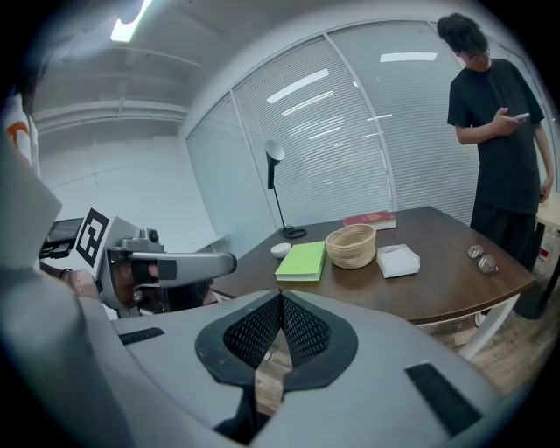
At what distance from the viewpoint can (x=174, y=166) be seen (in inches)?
58.87

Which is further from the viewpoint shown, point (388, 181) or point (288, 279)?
point (388, 181)

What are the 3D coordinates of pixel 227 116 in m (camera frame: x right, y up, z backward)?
(-0.585, 1.177, -1.147)

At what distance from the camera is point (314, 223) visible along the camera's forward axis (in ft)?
3.41

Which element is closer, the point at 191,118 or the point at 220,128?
the point at 220,128

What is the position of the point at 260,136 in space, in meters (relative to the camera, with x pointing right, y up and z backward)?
(-0.189, 0.809, -1.080)

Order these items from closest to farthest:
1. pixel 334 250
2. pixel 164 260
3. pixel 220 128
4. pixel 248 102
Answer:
pixel 164 260 → pixel 334 250 → pixel 248 102 → pixel 220 128

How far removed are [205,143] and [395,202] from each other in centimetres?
208.9

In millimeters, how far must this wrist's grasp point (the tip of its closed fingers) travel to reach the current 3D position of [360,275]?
359

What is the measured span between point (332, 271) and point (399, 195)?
2.744 feet

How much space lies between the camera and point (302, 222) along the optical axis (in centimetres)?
118.0

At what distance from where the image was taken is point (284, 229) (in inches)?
40.09

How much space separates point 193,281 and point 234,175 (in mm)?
1446

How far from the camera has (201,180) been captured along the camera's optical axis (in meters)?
1.64

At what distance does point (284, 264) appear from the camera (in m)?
0.50

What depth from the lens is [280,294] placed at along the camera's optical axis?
0.335ft

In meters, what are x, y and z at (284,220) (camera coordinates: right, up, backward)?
(0.038, 0.044, -1.250)

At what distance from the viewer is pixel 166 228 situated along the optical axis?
136.3 cm

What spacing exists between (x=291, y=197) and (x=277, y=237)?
0.39 m

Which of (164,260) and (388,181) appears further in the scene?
(388,181)

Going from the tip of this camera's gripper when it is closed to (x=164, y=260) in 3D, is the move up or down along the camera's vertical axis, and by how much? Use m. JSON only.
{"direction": "up", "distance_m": 0.021}

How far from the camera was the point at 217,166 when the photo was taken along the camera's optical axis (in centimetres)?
142.9

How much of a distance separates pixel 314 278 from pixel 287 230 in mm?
618

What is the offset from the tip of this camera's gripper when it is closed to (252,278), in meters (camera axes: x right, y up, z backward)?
(-0.112, -0.173, -0.417)

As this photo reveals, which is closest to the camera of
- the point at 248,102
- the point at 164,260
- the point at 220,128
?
the point at 164,260

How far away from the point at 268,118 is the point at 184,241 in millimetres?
1719

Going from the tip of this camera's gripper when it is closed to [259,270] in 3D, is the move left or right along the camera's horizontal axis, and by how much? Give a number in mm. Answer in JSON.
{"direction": "left", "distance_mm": 89}
